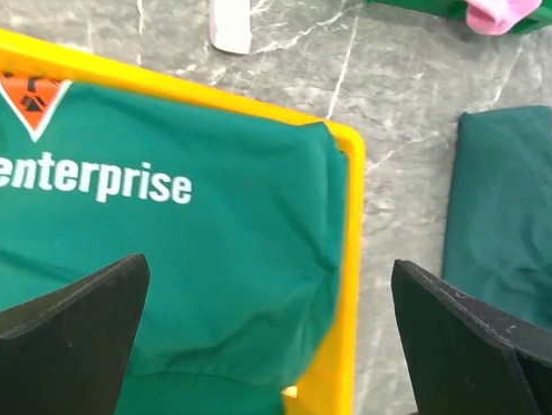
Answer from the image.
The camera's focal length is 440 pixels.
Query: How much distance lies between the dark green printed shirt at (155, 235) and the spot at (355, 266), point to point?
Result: 15.3 cm
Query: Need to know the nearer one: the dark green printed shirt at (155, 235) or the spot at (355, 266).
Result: the dark green printed shirt at (155, 235)
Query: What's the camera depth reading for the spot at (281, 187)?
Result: 30.6 cm
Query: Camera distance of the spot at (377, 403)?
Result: 41.0 cm
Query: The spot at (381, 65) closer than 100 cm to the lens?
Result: yep
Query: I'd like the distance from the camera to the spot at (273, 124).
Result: 30.3 cm
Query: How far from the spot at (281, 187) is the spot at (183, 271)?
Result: 8.7 cm
